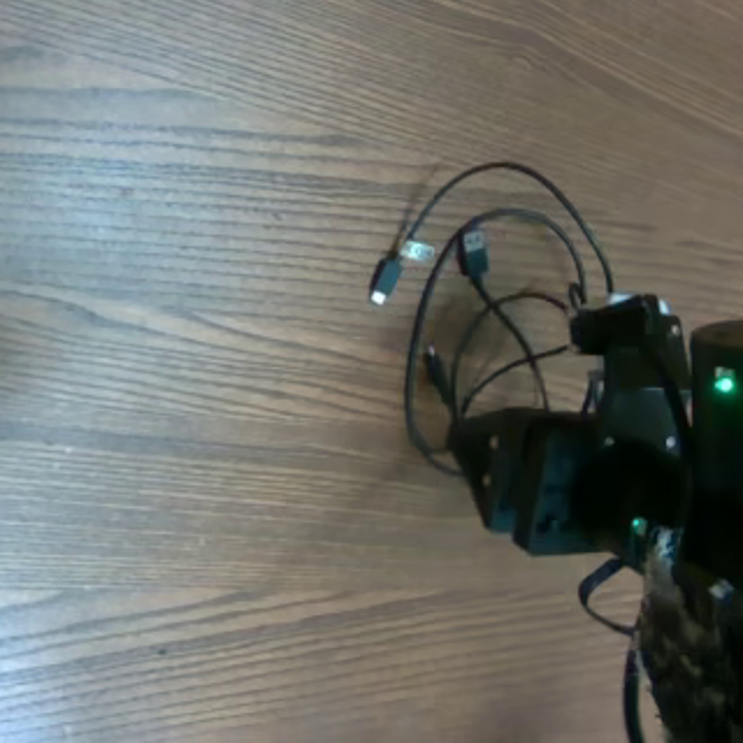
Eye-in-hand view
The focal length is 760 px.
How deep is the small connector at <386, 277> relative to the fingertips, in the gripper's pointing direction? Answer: 369 millimetres
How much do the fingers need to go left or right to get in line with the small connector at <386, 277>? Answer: right: 61 millimetres
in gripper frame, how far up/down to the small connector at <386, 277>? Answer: down: 109 millimetres
